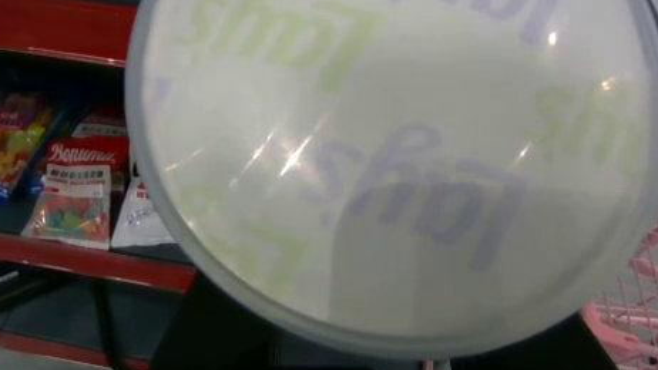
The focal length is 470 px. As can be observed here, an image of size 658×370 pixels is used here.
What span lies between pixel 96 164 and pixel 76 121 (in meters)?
0.13

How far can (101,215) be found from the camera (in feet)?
2.16

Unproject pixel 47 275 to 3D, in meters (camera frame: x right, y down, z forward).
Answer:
(-0.614, 0.197, 1.003)

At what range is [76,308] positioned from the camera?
999mm

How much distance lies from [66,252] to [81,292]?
42.8 cm

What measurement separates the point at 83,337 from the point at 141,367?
13.9 cm

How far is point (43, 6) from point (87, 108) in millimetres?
519

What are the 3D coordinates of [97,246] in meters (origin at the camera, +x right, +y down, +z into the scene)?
(-0.326, 0.087, 0.648)

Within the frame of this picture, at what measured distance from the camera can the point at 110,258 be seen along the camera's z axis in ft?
2.12

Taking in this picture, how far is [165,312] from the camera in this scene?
1.01 m

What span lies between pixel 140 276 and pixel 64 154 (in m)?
0.22

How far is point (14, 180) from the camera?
674 mm

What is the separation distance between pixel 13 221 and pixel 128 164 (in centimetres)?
17.9

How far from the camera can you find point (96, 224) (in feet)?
2.15

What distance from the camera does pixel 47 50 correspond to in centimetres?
31.1

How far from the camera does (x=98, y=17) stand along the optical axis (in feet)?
0.98

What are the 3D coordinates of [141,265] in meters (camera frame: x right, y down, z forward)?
(-0.262, 0.112, 0.647)

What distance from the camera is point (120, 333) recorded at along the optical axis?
98.0 centimetres
